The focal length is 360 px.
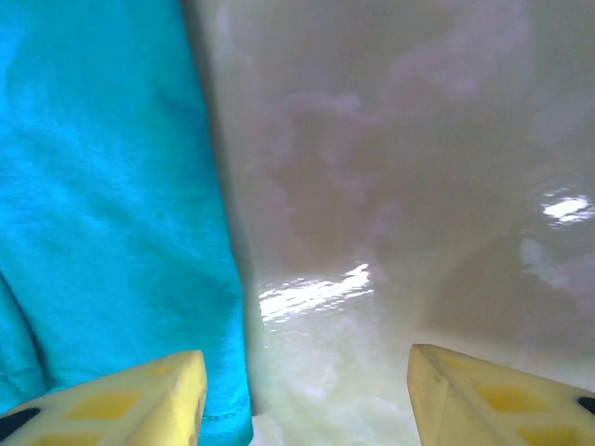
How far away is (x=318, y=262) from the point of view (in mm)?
108

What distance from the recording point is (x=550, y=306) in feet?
0.300

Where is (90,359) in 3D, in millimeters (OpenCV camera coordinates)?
(-88, 57, 151)

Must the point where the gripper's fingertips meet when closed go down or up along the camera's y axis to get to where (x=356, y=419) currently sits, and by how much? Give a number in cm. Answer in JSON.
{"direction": "down", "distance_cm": 3.0}

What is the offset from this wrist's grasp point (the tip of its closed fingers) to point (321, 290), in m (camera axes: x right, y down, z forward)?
(0.005, -0.016, 0.018)

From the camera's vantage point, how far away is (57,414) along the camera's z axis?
0.063 m

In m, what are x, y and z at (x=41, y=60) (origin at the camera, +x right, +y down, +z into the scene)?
(-0.081, -0.051, 0.112)

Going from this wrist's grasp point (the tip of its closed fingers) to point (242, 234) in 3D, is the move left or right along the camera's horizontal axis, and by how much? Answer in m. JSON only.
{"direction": "left", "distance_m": 0.020}

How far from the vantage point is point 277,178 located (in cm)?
10.3

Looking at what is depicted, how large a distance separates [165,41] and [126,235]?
0.064m

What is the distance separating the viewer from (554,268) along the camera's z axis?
0.089 meters

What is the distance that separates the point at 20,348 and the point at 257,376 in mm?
110

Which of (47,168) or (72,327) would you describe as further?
(72,327)

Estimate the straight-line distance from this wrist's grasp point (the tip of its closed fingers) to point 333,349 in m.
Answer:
0.025

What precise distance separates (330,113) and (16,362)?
173 millimetres

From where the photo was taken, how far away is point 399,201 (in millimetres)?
95

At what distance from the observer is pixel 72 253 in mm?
135

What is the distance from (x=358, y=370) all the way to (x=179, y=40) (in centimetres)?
11.1

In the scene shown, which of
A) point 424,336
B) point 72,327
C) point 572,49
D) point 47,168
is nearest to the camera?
point 572,49

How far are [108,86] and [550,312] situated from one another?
0.452ft

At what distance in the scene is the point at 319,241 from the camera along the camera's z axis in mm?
106

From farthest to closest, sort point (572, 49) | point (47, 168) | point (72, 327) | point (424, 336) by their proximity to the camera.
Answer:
point (72, 327) > point (47, 168) > point (424, 336) > point (572, 49)

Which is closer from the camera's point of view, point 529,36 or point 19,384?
point 529,36

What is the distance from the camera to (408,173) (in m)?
0.092

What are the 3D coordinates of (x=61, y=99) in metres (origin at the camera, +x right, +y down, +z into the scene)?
(-0.075, -0.039, 0.113)

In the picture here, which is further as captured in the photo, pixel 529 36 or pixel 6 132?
pixel 6 132

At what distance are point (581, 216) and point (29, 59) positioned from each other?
0.162 metres
